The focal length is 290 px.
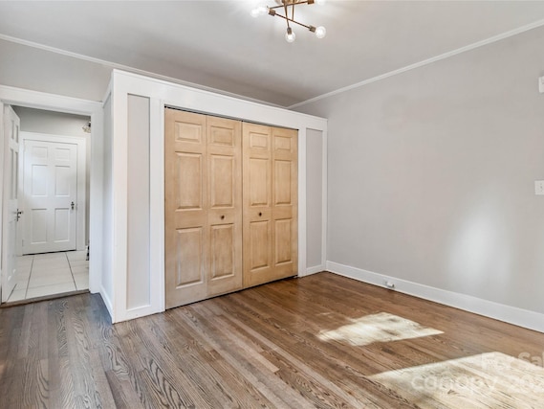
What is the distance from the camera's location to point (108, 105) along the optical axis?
300 cm

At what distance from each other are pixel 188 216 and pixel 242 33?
186 centimetres

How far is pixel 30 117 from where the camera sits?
524cm

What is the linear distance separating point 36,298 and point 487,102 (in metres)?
5.01

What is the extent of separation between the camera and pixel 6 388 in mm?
1721

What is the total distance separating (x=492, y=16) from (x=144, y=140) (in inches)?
126

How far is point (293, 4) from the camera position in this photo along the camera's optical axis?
6.84 feet

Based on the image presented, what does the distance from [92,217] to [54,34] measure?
6.09 ft

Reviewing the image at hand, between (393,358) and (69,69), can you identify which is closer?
(393,358)

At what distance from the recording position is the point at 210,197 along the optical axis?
10.6 feet

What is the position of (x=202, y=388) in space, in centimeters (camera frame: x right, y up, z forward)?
(-42, -111, 174)

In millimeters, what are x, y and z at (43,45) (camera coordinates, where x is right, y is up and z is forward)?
(-2303, 1600, 2916)

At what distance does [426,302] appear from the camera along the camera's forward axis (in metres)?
3.11

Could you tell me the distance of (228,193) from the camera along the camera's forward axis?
3366 mm

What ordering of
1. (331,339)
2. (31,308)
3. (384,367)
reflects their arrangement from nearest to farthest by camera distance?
(384,367)
(331,339)
(31,308)

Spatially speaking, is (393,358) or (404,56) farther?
(404,56)

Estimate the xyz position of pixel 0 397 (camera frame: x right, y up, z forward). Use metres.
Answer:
(-1.54, -1.09, 1.65)

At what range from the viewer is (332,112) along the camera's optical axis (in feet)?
13.9

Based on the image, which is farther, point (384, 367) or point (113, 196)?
point (113, 196)

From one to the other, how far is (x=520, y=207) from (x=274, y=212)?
2529 mm

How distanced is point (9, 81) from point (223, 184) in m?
2.27

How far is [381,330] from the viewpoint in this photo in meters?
2.45

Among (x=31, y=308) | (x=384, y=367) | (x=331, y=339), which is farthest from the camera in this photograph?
(x=31, y=308)
